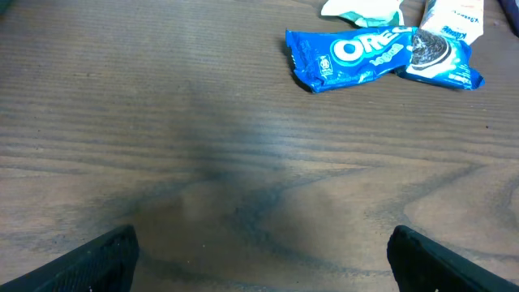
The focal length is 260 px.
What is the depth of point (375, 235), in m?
0.184
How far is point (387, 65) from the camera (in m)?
0.225
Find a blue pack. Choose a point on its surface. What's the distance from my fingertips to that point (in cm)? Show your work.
Where the fingertips would meet: at (258, 239), depth ~ 9.5 cm
Blue pack: at (343, 59), depth ~ 21.6 cm
Ahead = object depth - fingertip depth = 21.6 - 9.5 = 12.1 cm
Right of the fingertips ~ 6.9 cm
Down from the fingertips ~ -10.5 cm
Total distance = sqrt(ahead**2 + right**2 + down**2) = sqrt(12.1**2 + 6.9**2 + (-10.5)**2) = 17.4 cm
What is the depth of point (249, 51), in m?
0.234
